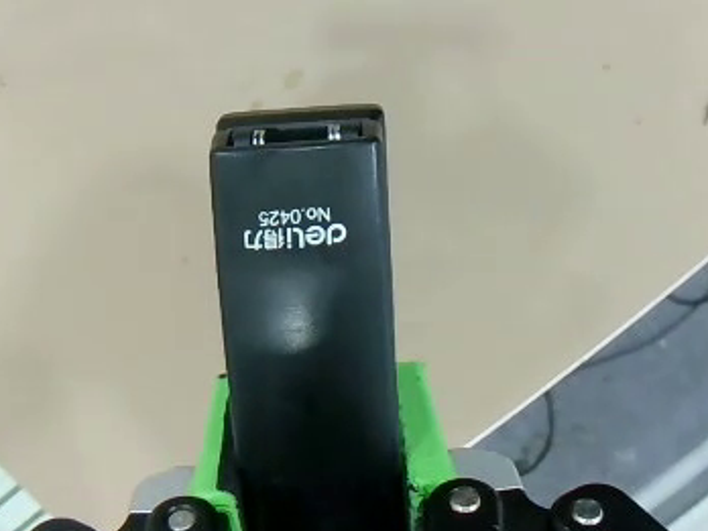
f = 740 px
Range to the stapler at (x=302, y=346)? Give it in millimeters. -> 116 mm
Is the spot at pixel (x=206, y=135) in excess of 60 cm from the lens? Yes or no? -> No
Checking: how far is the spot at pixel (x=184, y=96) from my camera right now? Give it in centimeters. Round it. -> 36 cm
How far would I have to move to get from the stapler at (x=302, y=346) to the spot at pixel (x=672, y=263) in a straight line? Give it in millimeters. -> 341 mm
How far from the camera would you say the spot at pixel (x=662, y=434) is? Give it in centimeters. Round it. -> 148 cm
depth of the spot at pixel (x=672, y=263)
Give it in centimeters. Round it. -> 40 cm
